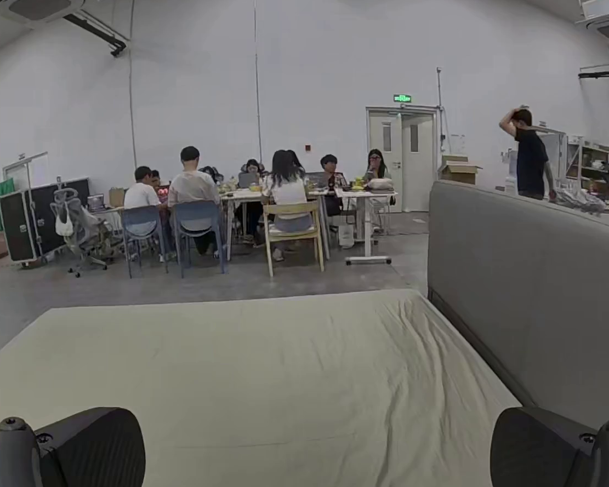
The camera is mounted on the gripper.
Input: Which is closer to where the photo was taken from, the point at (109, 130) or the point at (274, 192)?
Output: point at (274, 192)
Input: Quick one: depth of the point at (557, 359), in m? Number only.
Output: 0.52
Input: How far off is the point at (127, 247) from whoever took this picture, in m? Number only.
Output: 3.40
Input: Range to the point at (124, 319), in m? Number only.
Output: 1.25
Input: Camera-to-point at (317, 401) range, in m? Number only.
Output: 0.75
